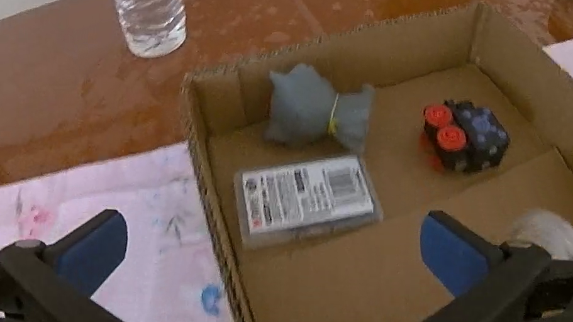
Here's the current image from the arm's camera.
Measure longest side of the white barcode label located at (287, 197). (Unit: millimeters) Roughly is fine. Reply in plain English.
I'd say 80 millimeters.
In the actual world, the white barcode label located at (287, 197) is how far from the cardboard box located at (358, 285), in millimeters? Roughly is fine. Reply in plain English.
Just about 71 millimeters.
